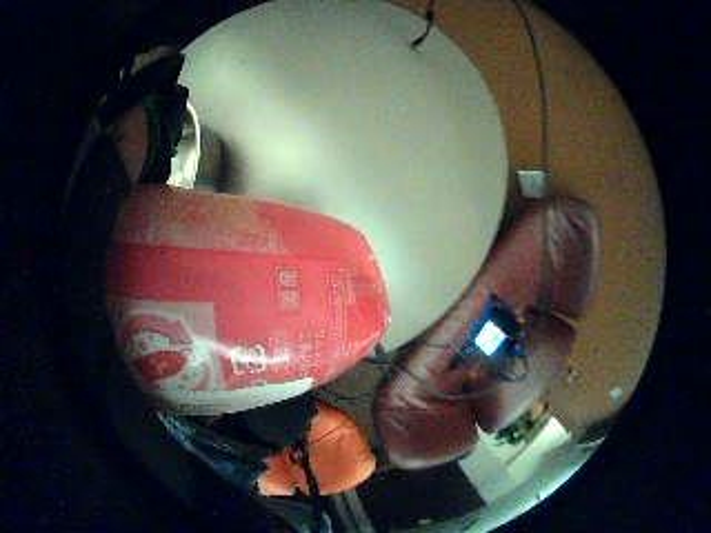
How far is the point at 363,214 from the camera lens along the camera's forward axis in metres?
0.259

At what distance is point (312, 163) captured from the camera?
0.222 metres

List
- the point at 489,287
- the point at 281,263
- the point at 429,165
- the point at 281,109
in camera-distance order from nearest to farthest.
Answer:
the point at 281,263, the point at 281,109, the point at 429,165, the point at 489,287

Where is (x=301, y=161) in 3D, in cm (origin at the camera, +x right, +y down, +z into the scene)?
(-8.6, -13.5, 21.7)

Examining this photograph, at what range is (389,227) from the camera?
275 mm

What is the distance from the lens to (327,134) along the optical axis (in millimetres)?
215

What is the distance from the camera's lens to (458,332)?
368 millimetres

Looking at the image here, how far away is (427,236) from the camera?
29.5 centimetres

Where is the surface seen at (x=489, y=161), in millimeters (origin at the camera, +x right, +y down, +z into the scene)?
(281, -208, 286)

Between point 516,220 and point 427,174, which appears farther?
point 516,220

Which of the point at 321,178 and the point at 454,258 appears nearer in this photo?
the point at 321,178

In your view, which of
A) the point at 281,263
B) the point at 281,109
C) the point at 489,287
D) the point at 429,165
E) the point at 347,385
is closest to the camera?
the point at 281,263

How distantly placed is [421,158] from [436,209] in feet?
0.305

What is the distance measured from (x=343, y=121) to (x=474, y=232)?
32.2 cm

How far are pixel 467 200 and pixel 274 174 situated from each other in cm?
34.4

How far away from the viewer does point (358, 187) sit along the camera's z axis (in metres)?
0.246

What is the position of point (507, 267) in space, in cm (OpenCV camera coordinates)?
(37.5, 3.0, 35.3)

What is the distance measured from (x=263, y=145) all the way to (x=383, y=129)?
0.183m

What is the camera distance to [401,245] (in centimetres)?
28.8

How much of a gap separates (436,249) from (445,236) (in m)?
0.031

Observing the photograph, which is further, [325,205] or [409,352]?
[409,352]

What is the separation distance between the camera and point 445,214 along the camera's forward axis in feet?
0.957

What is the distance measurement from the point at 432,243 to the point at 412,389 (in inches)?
14.07
